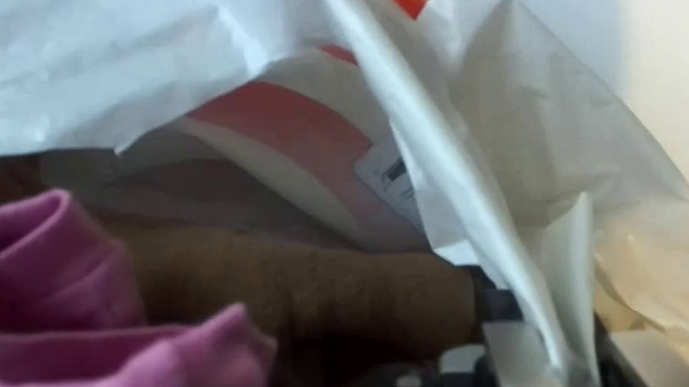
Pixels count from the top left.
The picture puts the white plastic bag at x=170, y=22 at a depth of 6.6 in.
The distance between the lens and the spot at x=658, y=356 is 4.9 in.
Ranking the spot at x=48, y=115 and the spot at x=584, y=40 by depth, the farther comes out as the spot at x=584, y=40.
Of the spot at x=13, y=2 and the spot at x=385, y=377, the more distant from the viewpoint is the spot at x=13, y=2.
